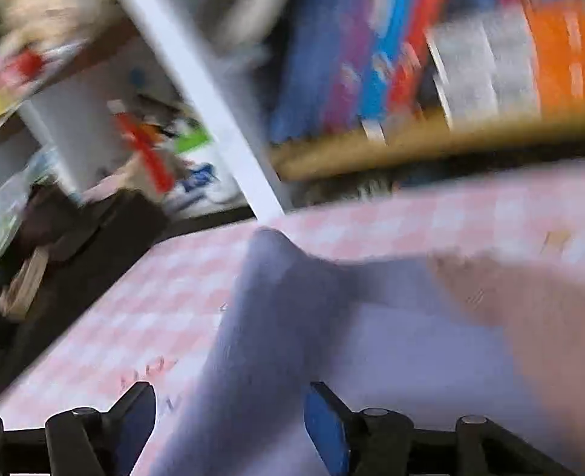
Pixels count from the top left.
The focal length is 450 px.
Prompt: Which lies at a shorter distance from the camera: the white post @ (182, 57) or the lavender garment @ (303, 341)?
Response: The lavender garment

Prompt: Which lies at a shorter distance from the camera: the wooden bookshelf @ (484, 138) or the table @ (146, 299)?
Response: The wooden bookshelf

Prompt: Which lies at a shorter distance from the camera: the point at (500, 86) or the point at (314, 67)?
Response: The point at (500, 86)

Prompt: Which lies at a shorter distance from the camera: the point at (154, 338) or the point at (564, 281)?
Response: The point at (564, 281)

